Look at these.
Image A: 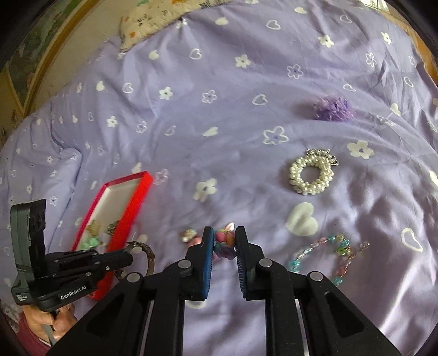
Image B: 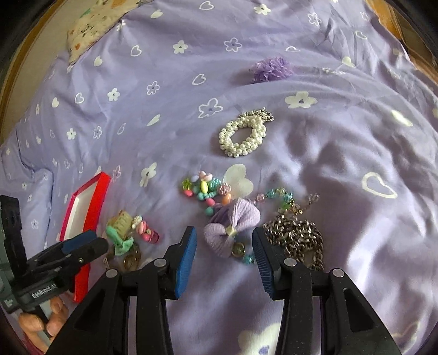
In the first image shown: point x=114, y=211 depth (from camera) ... 348 mm
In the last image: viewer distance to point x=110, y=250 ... 200 mm
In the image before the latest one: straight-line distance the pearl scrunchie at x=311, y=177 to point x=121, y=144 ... 564 mm
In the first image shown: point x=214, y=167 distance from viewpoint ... 278 mm
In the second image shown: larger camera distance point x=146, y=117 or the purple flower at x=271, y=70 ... point x=146, y=117
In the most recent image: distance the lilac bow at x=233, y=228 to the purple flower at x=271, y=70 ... 255 mm
